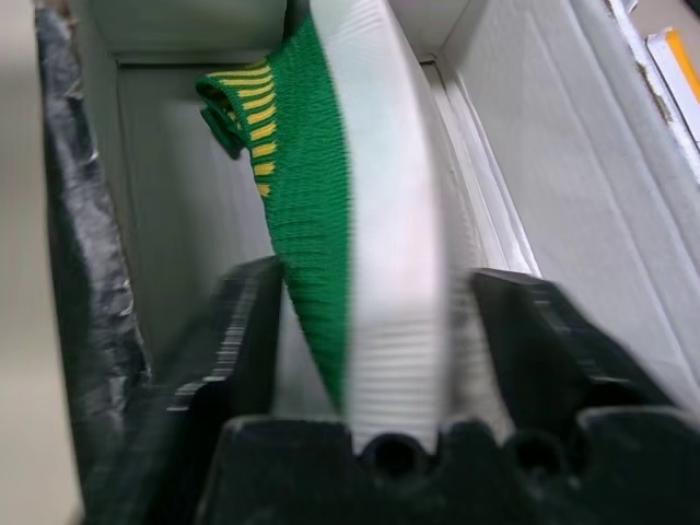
Pixel (141, 85) sits deeper in the scene than pixel (120, 323), by 2.9 inches.
Pixel (496, 168) sits deeper in the scene than pixel (567, 106), by 1.5 inches.
Pixel (456, 20) sits deeper in the scene than pixel (410, 186), by 3.0 inches.
